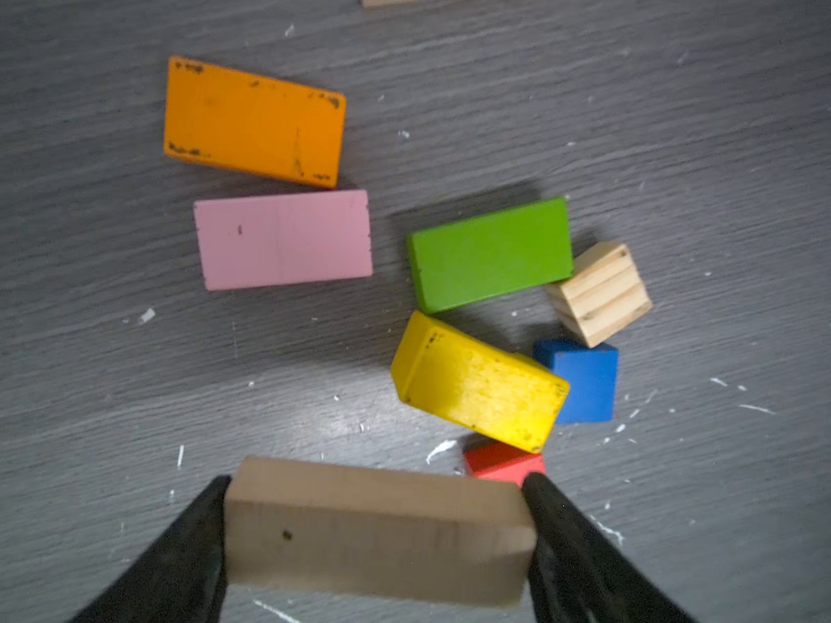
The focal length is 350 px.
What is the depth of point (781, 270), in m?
0.160
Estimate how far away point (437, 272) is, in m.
0.129
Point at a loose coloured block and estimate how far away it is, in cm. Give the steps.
Location: (489, 253)
Edges: (412, 276), (570, 236)
Size in the image = √((570 − 412)² + (276 − 236)²) = 163 px
Actual size ≈ 6.1 cm
Distance = focal length × actual size / size in the image = 350 × 6.1 / 163 = 13.1 cm
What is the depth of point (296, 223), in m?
0.123
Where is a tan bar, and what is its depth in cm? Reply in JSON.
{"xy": [376, 531], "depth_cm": 7.7}
